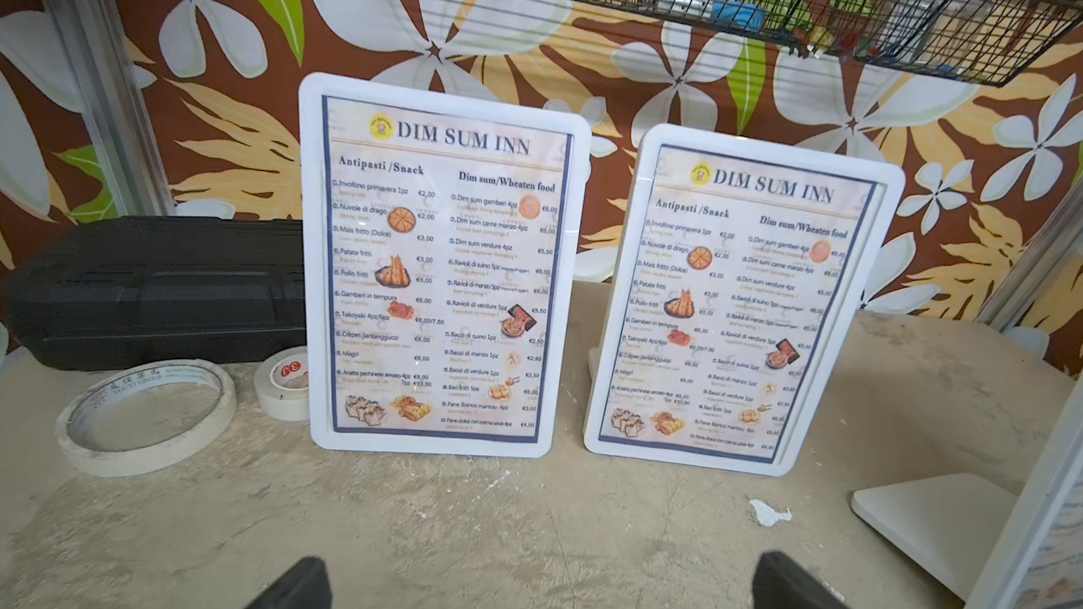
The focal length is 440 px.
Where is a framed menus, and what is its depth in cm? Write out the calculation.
Location: (442, 184)
Opposite edges: (431, 452), (445, 95)
Size in pixels = sqrt((445 - 431)**2 + (452 - 95)**2) = 357 px
Physical size ~ 21.7 cm
Depth = focal length * physical size / size in pixels = 440 * 21.7 / 357 = 26.7 cm
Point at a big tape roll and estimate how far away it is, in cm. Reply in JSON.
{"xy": [87, 414], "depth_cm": 28.9}
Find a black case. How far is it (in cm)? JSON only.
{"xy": [148, 287], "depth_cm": 30.9}
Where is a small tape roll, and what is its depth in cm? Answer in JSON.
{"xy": [282, 376], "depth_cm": 34.0}
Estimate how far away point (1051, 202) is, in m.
0.617
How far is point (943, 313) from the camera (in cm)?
70.6
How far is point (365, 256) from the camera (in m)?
0.267
